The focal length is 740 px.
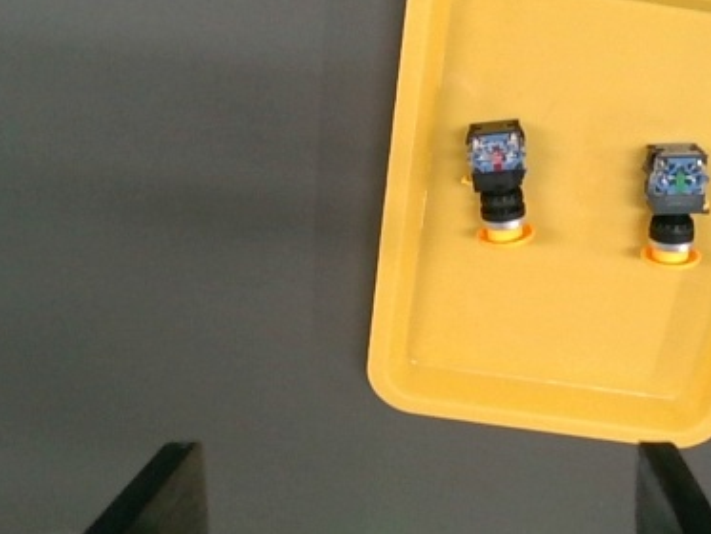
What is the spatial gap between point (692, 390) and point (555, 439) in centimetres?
11.3

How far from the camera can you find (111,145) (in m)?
0.52

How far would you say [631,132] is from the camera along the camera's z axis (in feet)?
1.49

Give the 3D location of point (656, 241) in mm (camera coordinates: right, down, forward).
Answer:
(195, -16, 457)

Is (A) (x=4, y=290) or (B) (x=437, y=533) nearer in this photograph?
(A) (x=4, y=290)

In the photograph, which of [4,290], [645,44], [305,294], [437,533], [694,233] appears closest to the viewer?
[645,44]

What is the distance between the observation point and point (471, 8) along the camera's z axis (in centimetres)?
43.5

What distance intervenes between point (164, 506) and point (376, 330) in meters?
0.39

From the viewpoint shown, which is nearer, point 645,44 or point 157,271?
point 645,44

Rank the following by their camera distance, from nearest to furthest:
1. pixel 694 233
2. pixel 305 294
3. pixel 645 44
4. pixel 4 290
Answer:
pixel 645 44, pixel 694 233, pixel 305 294, pixel 4 290

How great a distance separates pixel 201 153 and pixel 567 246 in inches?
10.16

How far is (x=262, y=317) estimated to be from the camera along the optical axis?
567 mm

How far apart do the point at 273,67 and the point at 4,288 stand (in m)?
0.28

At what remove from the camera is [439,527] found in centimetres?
63.8

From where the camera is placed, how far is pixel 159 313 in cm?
58.0

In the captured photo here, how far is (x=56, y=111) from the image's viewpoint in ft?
1.69

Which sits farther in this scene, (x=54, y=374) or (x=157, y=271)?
(x=54, y=374)

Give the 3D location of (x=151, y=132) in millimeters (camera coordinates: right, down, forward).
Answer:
(-136, -91, 512)

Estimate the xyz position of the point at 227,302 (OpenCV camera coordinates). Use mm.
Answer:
(-92, 25, 566)

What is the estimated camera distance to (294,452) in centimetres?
62.3

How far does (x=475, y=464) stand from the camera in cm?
60.1

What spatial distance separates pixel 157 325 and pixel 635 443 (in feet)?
1.25

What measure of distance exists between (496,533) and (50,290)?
1.330ft
